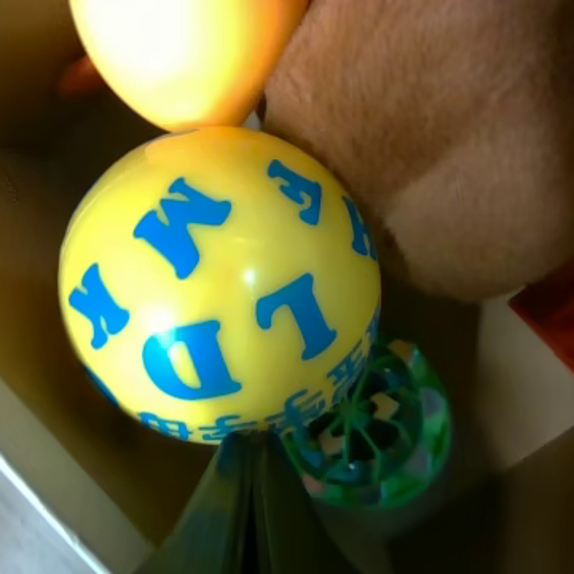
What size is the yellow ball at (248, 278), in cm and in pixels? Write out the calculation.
Actual size ≈ 5.6 cm
Edges: (63, 309), (374, 257)
Size in the image = sqrt((374 - 63)^2 + (309 - 257)^2) = 315 px
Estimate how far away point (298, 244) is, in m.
0.08
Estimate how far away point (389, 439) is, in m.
0.13
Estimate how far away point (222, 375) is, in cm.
8.3
